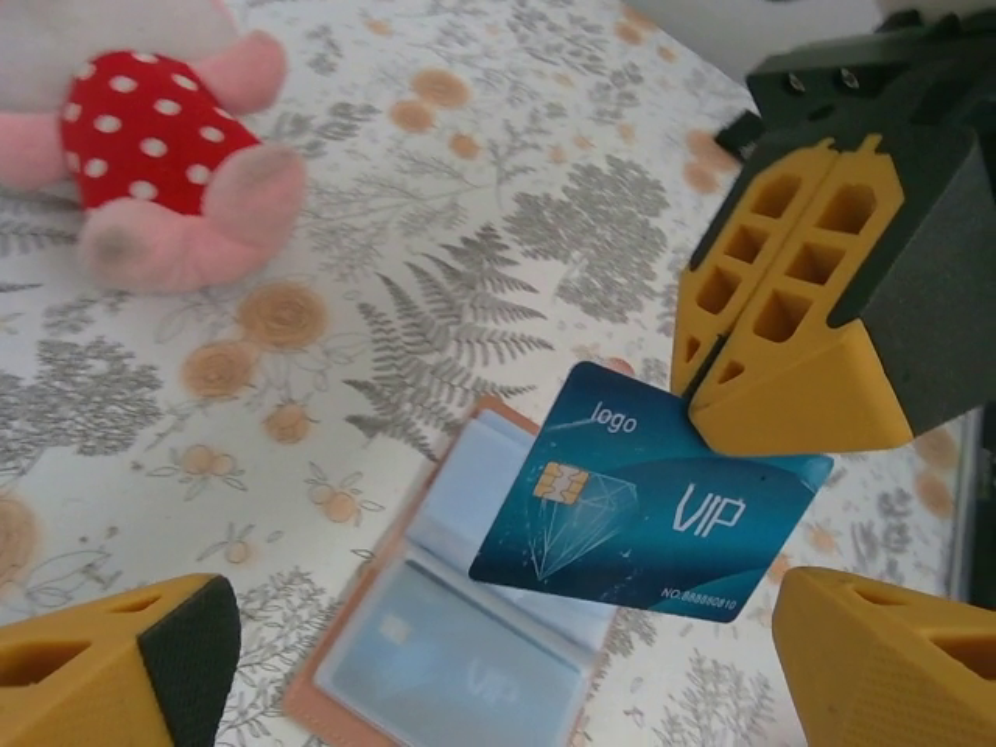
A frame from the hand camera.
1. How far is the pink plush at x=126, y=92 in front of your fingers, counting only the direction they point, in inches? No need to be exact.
8 inches.
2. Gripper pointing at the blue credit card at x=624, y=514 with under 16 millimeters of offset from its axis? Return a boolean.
False
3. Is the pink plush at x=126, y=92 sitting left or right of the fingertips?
Left.
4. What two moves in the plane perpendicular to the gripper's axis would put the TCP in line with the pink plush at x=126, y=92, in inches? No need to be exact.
Left: 6 inches / up: 3 inches.
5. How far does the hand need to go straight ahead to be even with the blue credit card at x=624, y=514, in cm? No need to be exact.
4 centimeters.
